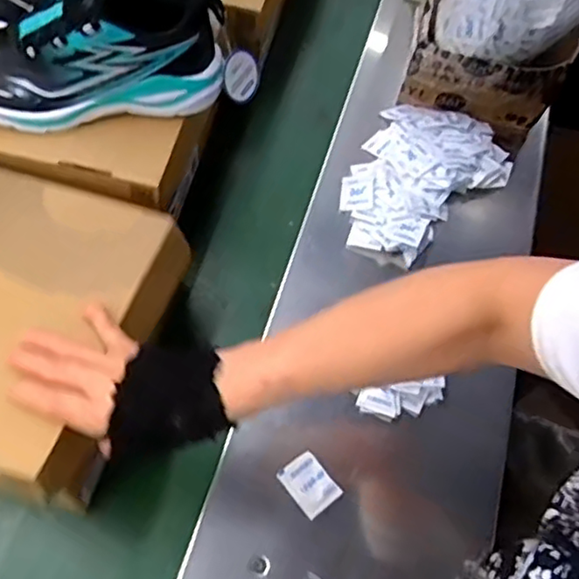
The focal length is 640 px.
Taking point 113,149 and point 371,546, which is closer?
point 113,149

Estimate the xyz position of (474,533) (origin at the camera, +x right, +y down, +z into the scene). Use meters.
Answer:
(0.197, 0.259, 0.691)

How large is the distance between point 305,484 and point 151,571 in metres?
0.144

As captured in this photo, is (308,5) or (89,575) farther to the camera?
(308,5)

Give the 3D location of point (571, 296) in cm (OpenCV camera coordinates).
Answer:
(13.9, 0.3, 31.8)

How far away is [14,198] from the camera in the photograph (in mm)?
543

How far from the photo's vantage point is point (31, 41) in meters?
0.532

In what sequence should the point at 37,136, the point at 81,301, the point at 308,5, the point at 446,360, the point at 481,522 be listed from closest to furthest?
the point at 446,360 → the point at 81,301 → the point at 37,136 → the point at 481,522 → the point at 308,5

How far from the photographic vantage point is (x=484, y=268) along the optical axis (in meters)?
0.380

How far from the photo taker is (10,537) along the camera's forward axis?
525 mm

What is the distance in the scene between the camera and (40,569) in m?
0.518

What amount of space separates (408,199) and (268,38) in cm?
24.5

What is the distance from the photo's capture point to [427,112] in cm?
72.3

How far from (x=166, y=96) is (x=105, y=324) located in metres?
0.225

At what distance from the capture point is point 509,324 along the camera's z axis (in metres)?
0.372

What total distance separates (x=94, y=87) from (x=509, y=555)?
0.507m

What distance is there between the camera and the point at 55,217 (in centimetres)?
53.6

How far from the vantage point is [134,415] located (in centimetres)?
41.5

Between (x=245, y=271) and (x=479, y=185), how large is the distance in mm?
267

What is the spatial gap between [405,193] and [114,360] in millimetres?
364

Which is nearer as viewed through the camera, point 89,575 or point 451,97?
point 89,575

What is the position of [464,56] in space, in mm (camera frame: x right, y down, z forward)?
(180, -241, 654)

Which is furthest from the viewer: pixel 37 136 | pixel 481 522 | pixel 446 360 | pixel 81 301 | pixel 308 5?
pixel 308 5
